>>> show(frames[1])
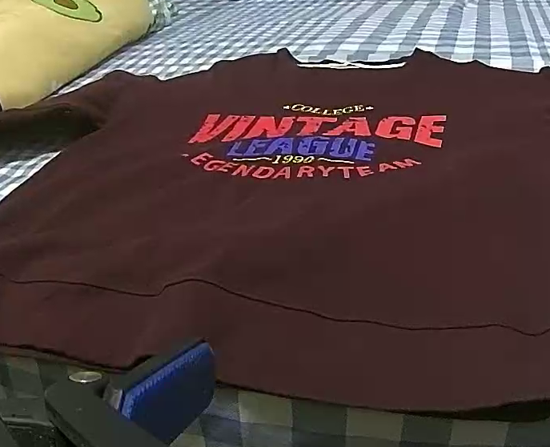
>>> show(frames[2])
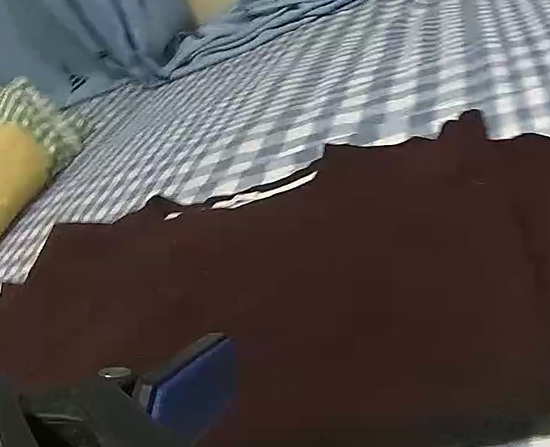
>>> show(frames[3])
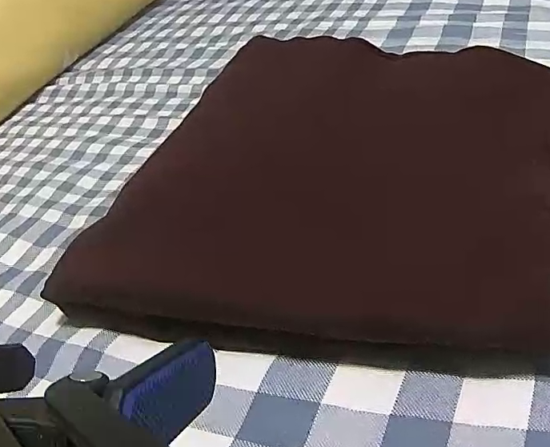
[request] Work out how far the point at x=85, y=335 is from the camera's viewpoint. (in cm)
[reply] Around 32.9 centimetres.
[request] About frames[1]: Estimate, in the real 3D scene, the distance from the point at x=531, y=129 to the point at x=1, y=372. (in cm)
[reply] Around 51.3 centimetres.
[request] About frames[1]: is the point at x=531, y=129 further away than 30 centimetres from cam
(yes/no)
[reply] Yes.
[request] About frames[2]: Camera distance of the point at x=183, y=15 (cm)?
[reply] Around 136.1 centimetres.
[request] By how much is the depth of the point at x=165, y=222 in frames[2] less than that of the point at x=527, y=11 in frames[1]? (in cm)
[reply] 49.4 centimetres.
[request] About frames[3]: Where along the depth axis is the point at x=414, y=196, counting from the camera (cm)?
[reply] Around 32.0 centimetres.
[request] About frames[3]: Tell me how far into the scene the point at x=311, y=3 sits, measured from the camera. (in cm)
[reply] Around 76.9 centimetres.
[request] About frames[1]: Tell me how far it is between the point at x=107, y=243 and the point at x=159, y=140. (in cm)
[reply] Around 22.5 centimetres.
